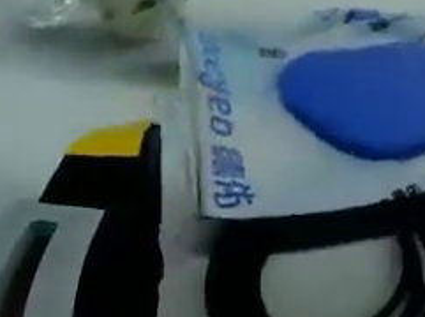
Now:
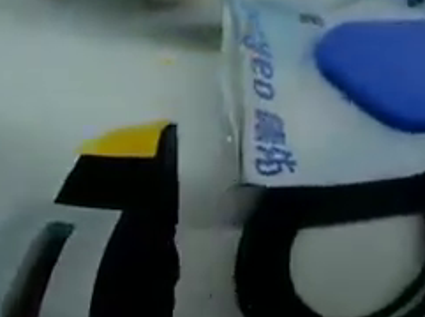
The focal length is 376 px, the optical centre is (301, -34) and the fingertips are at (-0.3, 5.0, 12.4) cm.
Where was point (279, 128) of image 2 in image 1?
[238, 162]
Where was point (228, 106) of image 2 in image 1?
[187, 143]
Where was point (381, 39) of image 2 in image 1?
[345, 67]
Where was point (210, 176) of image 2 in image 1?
[177, 201]
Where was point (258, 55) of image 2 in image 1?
[215, 93]
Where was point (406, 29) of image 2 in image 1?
[370, 54]
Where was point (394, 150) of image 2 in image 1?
[355, 179]
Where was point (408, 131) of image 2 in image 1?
[370, 159]
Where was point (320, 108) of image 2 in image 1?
[280, 141]
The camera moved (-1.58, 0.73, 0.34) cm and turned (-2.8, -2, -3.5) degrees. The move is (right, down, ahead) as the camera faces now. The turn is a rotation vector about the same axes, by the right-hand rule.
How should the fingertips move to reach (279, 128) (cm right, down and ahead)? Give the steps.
Match in image 1: (238, 162)
Lens distortion: too large to triangulate
Depth ≈ 13.3 cm
Right of the camera ≈ -0.8 cm
Down from the camera ≈ 6.1 cm
Offset = (right, down, depth) - fingertips = (-0.8, 6.1, 13.3) - (-0.3, 5.0, 12.4) = (-0.5, 1.1, 0.9) cm
Between the fingers? maybe
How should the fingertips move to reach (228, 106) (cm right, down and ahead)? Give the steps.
Match in image 1: (187, 143)
Lens distortion: too large to triangulate
Depth ≈ 15.7 cm
Right of the camera ≈ -3.3 cm
Down from the camera ≈ 6.3 cm
Offset = (right, down, depth) - fingertips = (-3.3, 6.3, 15.7) - (-0.3, 5.0, 12.4) = (-3.0, 1.3, 3.3) cm
Between the fingers? no
